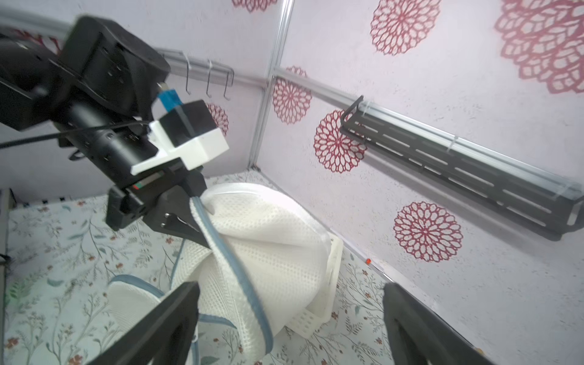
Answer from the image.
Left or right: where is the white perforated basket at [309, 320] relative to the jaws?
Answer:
right
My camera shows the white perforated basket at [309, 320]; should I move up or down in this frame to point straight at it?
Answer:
down
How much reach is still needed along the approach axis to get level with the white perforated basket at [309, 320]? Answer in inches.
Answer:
7
